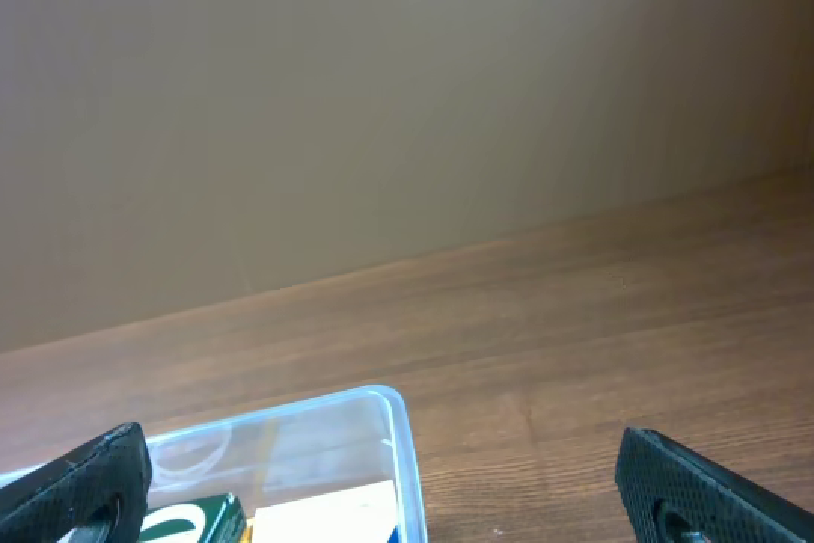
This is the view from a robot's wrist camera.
Input: Is the gripper going to be short of the container @ x=329, y=444 even after moving 20 centimetres in the direction it points?
Output: no
Input: Sideways distance, fingertips to the container @ x=329, y=444?
Output: left: 3.8 centimetres
